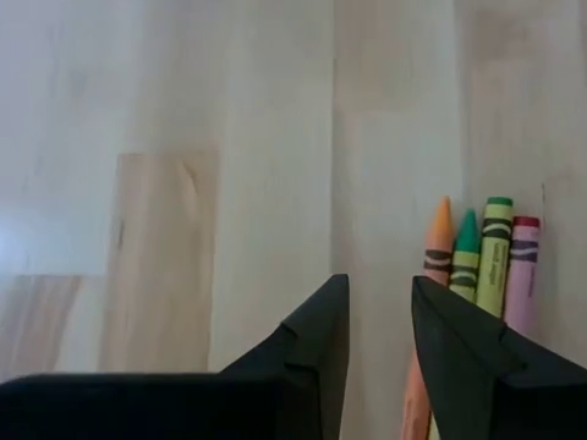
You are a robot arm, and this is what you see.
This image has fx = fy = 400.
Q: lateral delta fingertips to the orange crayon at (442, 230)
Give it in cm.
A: right 2.2 cm
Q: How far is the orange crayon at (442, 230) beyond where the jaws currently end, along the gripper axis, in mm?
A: 26 mm
